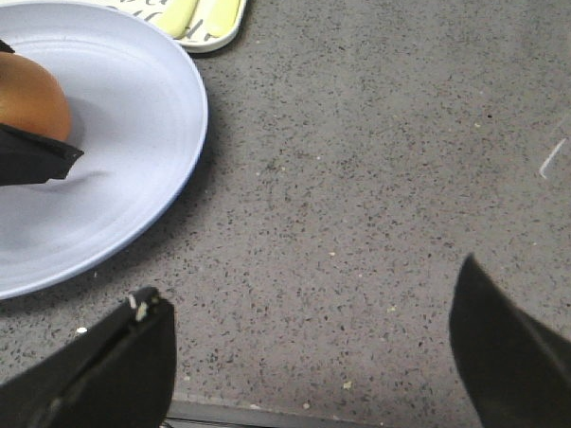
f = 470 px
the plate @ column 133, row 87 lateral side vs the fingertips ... left
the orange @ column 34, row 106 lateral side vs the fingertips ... left
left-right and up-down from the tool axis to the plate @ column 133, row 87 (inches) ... left: 5, up: 1
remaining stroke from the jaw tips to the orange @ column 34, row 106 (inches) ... 6
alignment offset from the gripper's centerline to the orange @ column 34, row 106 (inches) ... left: 6, up: 1
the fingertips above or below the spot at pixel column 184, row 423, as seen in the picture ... above
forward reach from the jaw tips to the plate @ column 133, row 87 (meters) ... 0.24
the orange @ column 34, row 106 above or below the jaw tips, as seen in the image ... above
